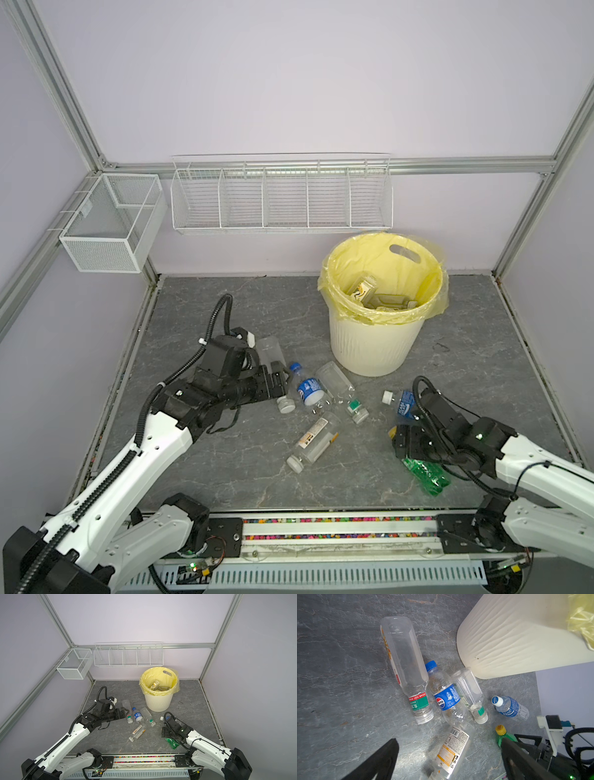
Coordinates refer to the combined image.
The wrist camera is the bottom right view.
Q: Along the approach axis only, how far from the fingertips to the yellow-labelled bottle near [451, 753] (mm)? Digits only.
A: 84
Q: How far does the TCP still need to travel forward to reach the level of the blue-labelled bottle near [446, 697] (mm)? Digits only.
A: 143
Q: How far are the tips of the gripper jaws from the white-capped blue bottle near [509, 708] (mm)? Digits only.
A: 325
